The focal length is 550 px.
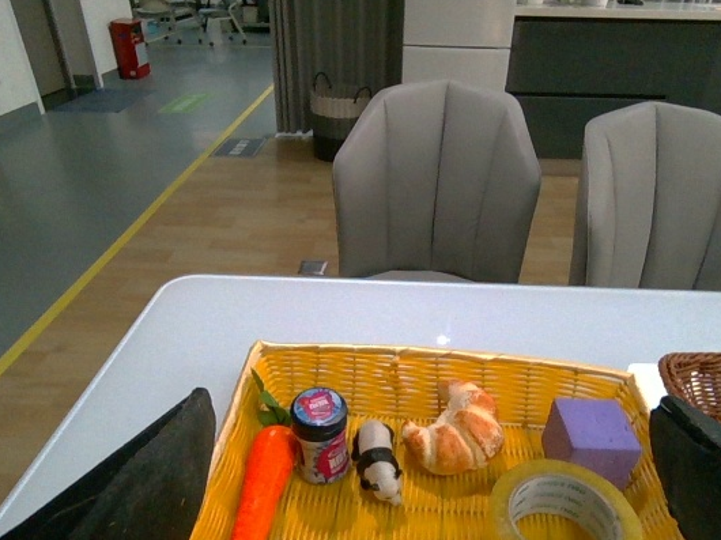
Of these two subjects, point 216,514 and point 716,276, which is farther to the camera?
point 716,276

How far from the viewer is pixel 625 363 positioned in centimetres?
63.5

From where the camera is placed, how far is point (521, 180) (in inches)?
40.79

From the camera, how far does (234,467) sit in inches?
17.53

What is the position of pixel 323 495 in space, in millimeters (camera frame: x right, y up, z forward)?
(-33, -197, 465)

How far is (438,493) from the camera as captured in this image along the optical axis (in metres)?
0.468

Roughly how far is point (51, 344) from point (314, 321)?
1.520 m

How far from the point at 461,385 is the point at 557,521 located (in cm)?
14.2

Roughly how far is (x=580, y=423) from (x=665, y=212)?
30.80 inches

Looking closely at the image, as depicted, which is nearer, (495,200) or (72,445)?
(72,445)

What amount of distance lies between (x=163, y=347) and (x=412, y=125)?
66.3 cm

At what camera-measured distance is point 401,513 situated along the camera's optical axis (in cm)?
45.0

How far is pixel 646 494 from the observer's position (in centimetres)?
44.0

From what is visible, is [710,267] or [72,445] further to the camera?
[710,267]

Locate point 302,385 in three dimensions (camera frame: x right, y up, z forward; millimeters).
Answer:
(-58, -116, 541)

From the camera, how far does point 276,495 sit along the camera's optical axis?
0.440 metres

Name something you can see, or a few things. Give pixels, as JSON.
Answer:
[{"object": "red bin", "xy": [128, 48]}]

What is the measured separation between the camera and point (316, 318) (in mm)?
741
